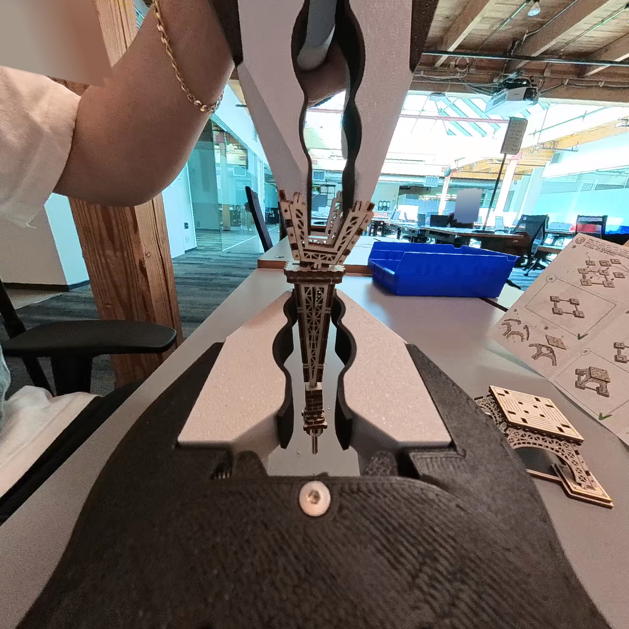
<question>What is the distance between the camera and the spot at [552, 0]? Reply in plain English.</question>
<answer>About 3.2 metres.</answer>
<question>If I'm looking through this camera, how far away is the spot at [493, 25]? Reply in plain English.</question>
<answer>The depth is 3.6 metres.</answer>
<question>Which is the closer of the two, the spot at [516, 28] or the spot at [600, 163]? Reply in plain English.</question>
<answer>Looks like the spot at [516, 28].</answer>
<question>How far is the spot at [548, 301] from me, looking through this camera? Reply in plain English.</question>
<answer>About 0.3 metres.</answer>
<question>Which is the more faraway one, the spot at [199, 433] or the spot at [623, 608]? Reply in plain English.</question>
<answer>The spot at [623, 608] is more distant.</answer>
<question>The spot at [552, 0] from the spot at [199, 433], distance? Reply in plain English.</question>
<answer>~5.8 metres</answer>
